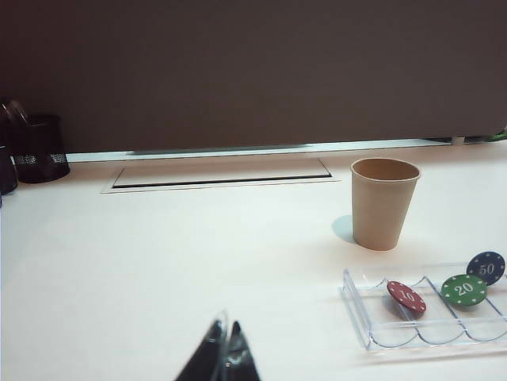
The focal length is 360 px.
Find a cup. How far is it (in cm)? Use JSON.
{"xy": [384, 182], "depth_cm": 37.6}
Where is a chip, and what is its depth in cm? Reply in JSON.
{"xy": [462, 290], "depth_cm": 33.8}
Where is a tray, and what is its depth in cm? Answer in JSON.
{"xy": [386, 325], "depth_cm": 31.5}
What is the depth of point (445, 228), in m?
0.463
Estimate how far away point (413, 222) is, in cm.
47.8
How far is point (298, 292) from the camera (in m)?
0.356
